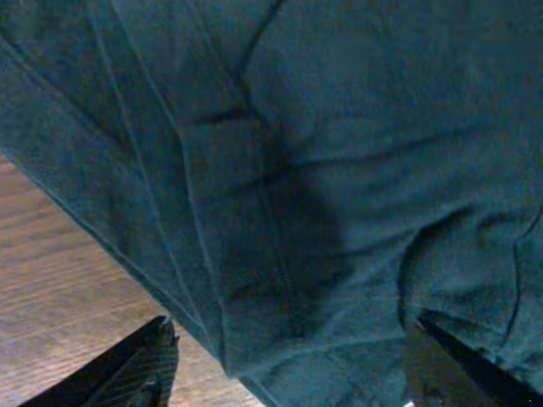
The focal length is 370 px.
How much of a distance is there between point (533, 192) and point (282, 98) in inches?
4.40

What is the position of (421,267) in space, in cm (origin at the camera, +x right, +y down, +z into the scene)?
(5.8, 2.5, 13.8)

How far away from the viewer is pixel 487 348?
0.14 metres

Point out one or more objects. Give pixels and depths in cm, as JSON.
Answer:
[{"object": "garment", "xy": [386, 170], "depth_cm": 13.9}]

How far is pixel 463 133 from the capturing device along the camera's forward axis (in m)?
0.14

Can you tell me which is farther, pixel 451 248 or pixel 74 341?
pixel 451 248

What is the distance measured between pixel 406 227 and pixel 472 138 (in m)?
0.05

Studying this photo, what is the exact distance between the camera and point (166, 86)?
0.13m

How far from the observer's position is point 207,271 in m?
0.13

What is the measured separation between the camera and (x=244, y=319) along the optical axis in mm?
127

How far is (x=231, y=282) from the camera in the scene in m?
0.13

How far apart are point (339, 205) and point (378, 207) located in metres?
0.01

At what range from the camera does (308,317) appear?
0.13 m

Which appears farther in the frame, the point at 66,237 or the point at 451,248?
the point at 451,248

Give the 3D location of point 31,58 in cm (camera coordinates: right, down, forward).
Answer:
(-7.7, -4.7, 12.1)

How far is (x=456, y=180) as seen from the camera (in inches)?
5.60
